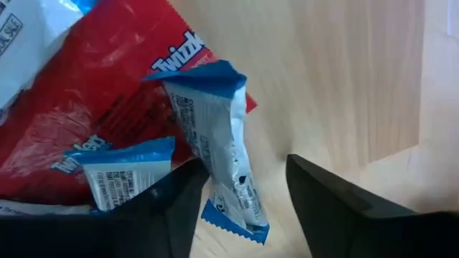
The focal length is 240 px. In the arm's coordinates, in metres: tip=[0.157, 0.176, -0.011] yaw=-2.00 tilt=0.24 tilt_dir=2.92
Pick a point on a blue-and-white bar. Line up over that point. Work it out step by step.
Blue-and-white bar: pixel (214, 178)
Where the gripper would land: (251, 167)
Offset right in the picture ≈ -0.016 m
Offset up in the picture ≈ 0.011 m (measured in the arm's xy plane; from this camera angle, the point appears below the landing spot)
Picture right, in the arm's axes = (cos(yaw), sin(yaw)) = (cos(-2.00), sin(-2.00)) = (-0.416, -0.909)
Picture up, in the arm's axes = (-sin(yaw), cos(yaw)) = (0.909, -0.416)
Move = offset right × picture right + offset up × picture up = -0.016 × (-0.416, -0.909) + 0.011 × (0.909, -0.416) = (0.017, 0.010) m
Target = tip + move = (0.157, 0.176) + (0.017, 0.010) = (0.174, 0.186) m
Distance to move = √(0.017² + 0.010²) = 0.01972 m
Lined up before the move (within 0.02 m)? 0.01972 < 0.02, so yes
